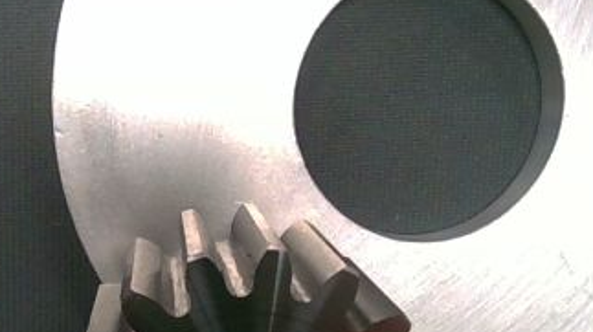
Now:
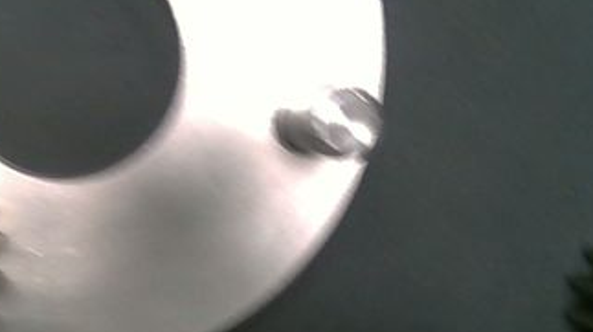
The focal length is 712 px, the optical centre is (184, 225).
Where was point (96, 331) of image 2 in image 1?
out of view
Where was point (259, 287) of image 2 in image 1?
out of view
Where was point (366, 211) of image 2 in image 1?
out of view
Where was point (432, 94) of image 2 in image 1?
out of view
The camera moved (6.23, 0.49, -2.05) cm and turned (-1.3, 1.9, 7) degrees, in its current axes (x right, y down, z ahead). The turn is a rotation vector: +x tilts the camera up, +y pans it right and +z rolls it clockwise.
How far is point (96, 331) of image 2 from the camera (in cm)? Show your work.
Match in image 1: out of view, so can't triangulate
Depth by eye ≈ 16.3 cm
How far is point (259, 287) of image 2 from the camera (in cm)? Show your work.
Match in image 1: out of view, so can't triangulate
Depth by eye ≈ 16.6 cm
